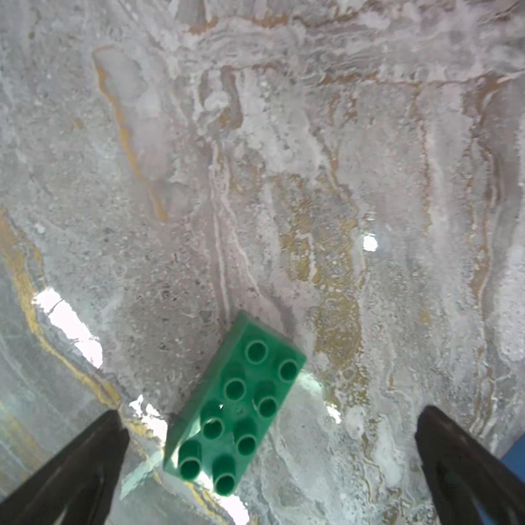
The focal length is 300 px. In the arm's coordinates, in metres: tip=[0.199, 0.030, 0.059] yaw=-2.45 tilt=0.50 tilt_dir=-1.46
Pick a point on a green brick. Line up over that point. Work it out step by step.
Green brick: pixel (217, 432)
Going straight down, the gripper lands at: (250, 376)
Gap right in the image ≈ -0.014 m
Gap up in the image ≈ -0.018 m
Image right, in the arm's axes = (cos(yaw), sin(yaw)) = (cos(-2.45), sin(-2.45)) = (-0.770, -0.638)
Image up, in the arm's axes = (-sin(yaw), cos(yaw)) = (0.638, -0.770)
Move = gap right * image right + gap up * image up = -0.014 * (-0.770, -0.638) + (-0.018) * (0.638, -0.770) = (-0.001, 0.023) m
Goal = tip + move = (0.199, 0.030) + (-0.001, 0.023) = (0.198, 0.053) m
Length of the move = sqrt((-0.001)^2 + 0.023^2) = 0.023 m
Lined up before moving (within 0.02 m)? 0.023 >= 0.02, so no
